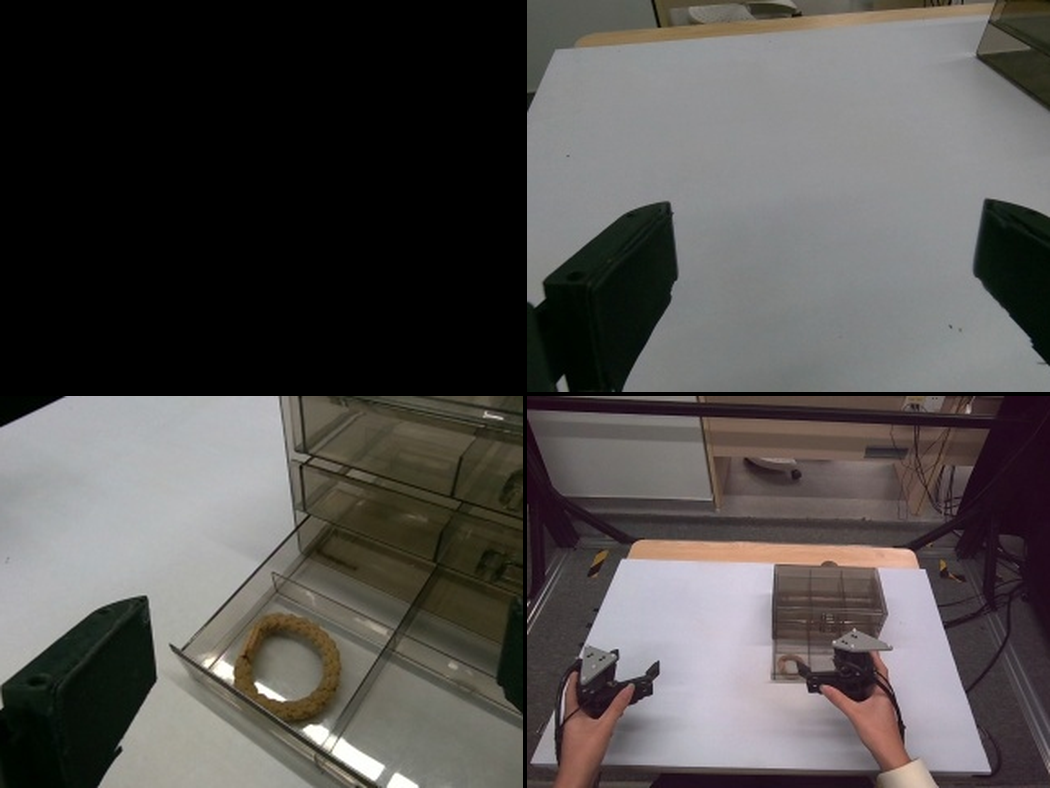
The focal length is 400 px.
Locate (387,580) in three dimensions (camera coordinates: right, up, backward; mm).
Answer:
(72, 7, -219)

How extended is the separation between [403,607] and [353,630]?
0.102 feet

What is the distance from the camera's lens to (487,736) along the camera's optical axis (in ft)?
0.518

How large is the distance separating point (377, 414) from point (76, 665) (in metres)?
0.137

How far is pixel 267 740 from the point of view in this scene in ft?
0.574

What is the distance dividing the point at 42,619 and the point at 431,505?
0.227 metres

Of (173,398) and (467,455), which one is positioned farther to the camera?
(173,398)

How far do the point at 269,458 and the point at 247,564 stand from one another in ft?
0.391

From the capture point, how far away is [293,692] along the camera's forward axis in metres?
0.187

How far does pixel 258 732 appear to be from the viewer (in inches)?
7.00

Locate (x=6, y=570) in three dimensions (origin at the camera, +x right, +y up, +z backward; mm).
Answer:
(-175, 14, -284)

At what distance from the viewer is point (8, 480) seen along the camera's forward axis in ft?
1.216

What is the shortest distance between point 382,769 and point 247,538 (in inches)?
6.35

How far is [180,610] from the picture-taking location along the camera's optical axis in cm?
23.2

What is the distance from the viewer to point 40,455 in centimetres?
39.3

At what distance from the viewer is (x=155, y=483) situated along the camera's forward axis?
0.326 meters

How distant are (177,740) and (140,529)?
16.2cm

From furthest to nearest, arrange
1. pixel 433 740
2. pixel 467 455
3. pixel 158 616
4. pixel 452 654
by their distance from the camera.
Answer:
pixel 158 616 > pixel 452 654 > pixel 433 740 > pixel 467 455

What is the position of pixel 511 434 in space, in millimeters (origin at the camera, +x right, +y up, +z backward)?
(81, 51, -121)

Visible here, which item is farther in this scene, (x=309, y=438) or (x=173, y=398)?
(x=173, y=398)

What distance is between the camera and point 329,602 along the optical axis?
217 mm

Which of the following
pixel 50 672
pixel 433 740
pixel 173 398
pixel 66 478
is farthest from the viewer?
pixel 173 398

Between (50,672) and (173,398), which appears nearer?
(50,672)
